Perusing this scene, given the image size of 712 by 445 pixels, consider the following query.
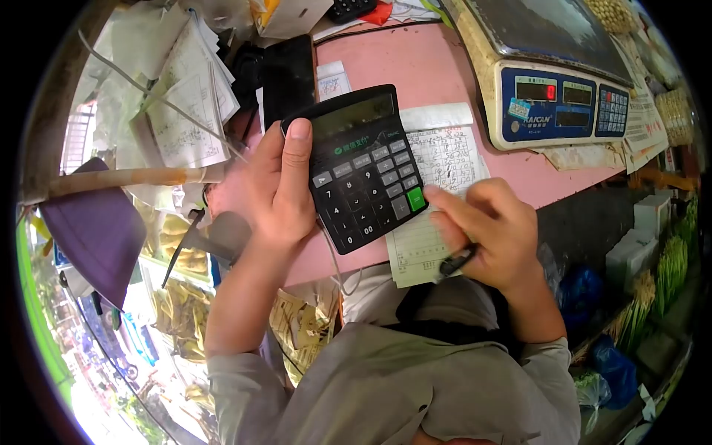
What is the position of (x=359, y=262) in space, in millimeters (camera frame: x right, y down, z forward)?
(-8, 50, 293)

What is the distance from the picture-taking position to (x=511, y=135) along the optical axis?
0.209 meters

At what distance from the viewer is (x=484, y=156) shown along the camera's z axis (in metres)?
0.256

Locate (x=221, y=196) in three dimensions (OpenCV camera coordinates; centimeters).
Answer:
(-22.5, -4.2, 30.5)

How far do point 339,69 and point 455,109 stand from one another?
15.7cm

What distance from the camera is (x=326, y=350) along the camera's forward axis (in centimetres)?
31.1

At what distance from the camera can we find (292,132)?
172 mm

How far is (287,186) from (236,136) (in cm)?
18.7

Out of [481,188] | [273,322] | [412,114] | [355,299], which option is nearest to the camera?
[481,188]

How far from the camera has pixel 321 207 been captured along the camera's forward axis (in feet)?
0.709

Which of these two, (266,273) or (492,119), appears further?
(266,273)

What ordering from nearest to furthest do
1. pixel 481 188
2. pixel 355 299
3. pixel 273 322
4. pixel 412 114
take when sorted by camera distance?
pixel 481 188, pixel 412 114, pixel 355 299, pixel 273 322

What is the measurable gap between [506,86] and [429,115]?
0.099m

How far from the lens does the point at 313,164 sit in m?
0.203

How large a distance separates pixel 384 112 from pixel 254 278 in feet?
0.778

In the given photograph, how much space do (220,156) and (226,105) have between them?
63 millimetres

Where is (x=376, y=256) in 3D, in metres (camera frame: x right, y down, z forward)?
(0.013, 0.041, 0.290)

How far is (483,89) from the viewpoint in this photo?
19.9 cm

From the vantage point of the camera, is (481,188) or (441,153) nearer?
(481,188)

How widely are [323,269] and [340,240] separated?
0.272ft

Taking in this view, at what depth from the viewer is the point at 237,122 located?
280mm

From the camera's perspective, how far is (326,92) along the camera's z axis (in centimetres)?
25.6

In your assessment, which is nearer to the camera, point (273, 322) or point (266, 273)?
point (266, 273)
